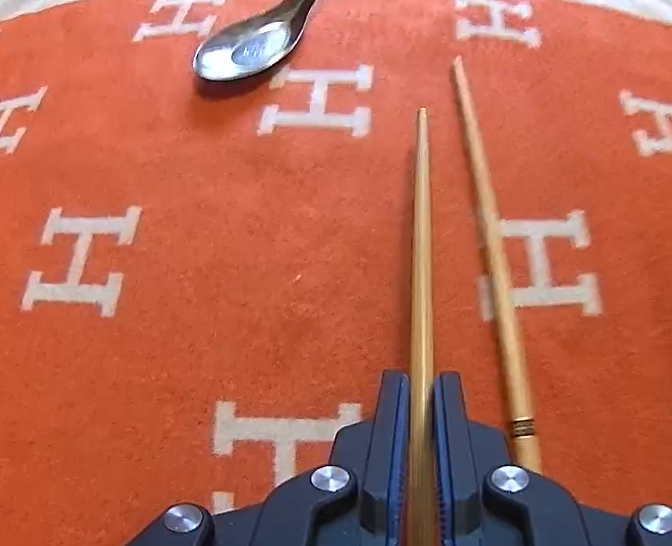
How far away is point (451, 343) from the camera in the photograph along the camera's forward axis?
5.96 inches

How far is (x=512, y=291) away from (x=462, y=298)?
0.018 metres

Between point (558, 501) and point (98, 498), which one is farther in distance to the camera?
point (98, 498)

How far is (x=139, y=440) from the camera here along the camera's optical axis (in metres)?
0.140

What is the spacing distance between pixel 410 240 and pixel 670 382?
111 millimetres

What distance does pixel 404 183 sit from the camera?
0.178 metres

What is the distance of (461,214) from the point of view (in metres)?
0.172

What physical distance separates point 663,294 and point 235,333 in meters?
0.159

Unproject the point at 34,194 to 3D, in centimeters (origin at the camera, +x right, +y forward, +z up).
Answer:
(-13.5, 18.1, 3.2)

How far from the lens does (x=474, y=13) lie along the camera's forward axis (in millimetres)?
225

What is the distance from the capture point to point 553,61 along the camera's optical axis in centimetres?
21.1

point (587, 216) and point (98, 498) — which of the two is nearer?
point (98, 498)

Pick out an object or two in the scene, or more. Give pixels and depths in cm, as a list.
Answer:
- chopstick (490,248): 16.2 cm
- spoon (258,33): 20.8 cm
- orange cloth (137,357): 15.2 cm

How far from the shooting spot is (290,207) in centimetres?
17.4

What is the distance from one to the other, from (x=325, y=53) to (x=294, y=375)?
148mm

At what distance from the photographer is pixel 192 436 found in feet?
0.462

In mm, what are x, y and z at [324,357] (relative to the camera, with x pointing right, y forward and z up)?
(-4, 151, -27)

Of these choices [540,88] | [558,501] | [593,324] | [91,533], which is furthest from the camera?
[540,88]
